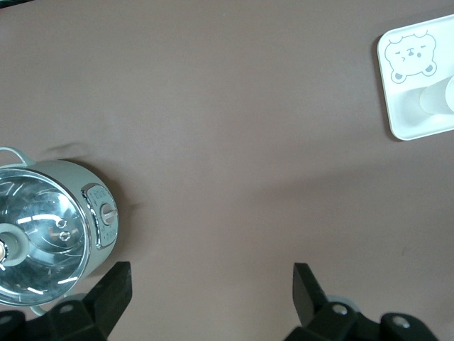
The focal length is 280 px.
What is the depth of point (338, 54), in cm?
55.4
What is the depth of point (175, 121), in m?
0.570
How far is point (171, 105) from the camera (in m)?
0.566
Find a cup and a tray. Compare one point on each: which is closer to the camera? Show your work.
Cup: at (440, 99), depth ≈ 49.9 cm
Tray: at (397, 120), depth ≈ 56.4 cm
Depths: 49.9 < 56.4
Closer: cup
